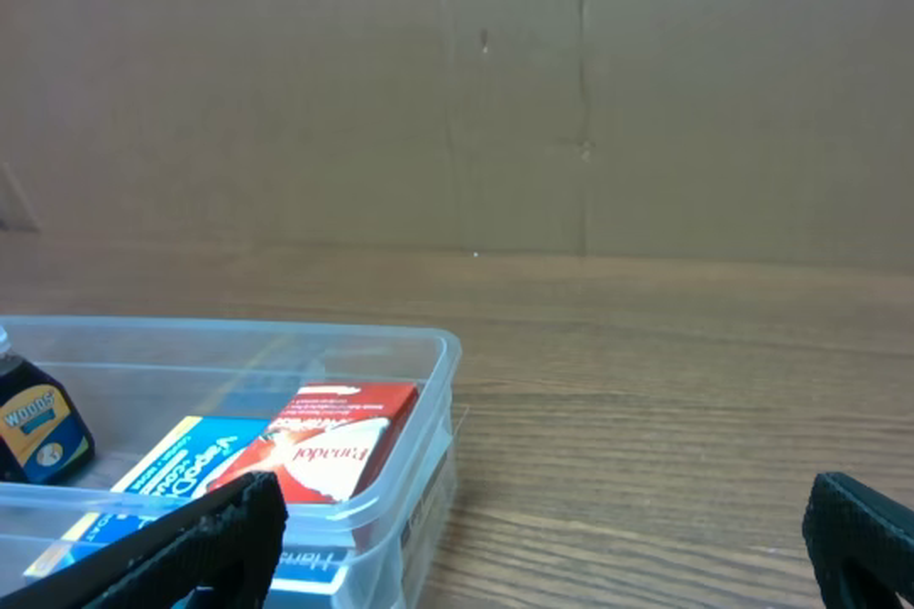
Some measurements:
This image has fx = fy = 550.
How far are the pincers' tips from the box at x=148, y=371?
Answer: 35.2 cm
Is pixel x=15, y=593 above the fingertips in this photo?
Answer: no
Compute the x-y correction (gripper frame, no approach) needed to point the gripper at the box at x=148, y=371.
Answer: left by 24.9 cm; down by 11.2 cm
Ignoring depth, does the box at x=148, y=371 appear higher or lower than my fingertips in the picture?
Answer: higher
